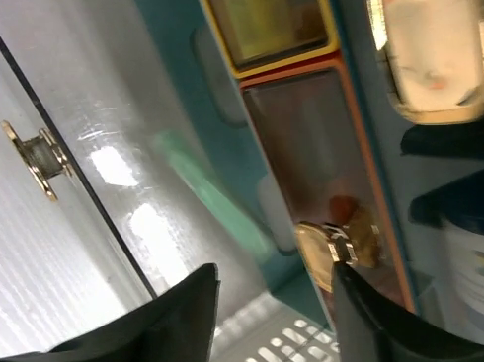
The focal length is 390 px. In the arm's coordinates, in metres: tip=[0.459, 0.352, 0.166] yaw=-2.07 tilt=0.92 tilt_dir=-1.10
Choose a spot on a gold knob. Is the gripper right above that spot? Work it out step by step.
Gold knob: pixel (43, 157)
Where the gripper would land: (159, 225)
Error right in the image ~ -0.064 m
Error up in the image ~ 0.044 m
Image right, in the arm's axes = (cos(yaw), sin(yaw)) = (cos(-2.07), sin(-2.07)) = (-0.479, -0.878)
Image up, in the arm's axes = (-sin(yaw), cos(yaw)) = (0.878, -0.479)
Move = error right * image right + error up * image up = -0.064 * (-0.479, -0.878) + 0.044 * (0.878, -0.479) = (0.069, 0.035) m
Target = tip + move = (0.459, 0.352) + (0.069, 0.035) = (0.528, 0.387) m
Length of the move = sqrt(0.069**2 + 0.035**2) = 0.077 m
Lined up (within 0.02 m)? 0.077 >= 0.02, so no
